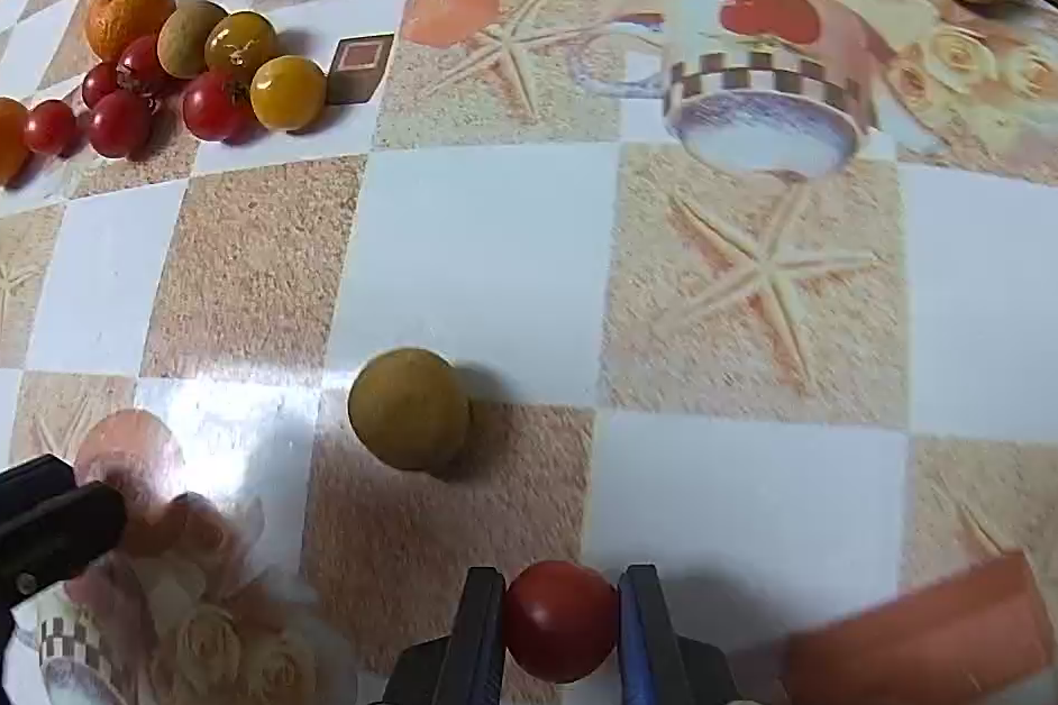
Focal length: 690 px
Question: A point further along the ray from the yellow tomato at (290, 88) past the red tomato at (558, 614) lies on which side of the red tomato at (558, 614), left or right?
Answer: Right.

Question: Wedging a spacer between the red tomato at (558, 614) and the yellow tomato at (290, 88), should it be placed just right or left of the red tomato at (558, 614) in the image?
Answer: Left.

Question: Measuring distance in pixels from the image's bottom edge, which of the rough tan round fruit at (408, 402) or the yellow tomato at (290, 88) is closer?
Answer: The rough tan round fruit.

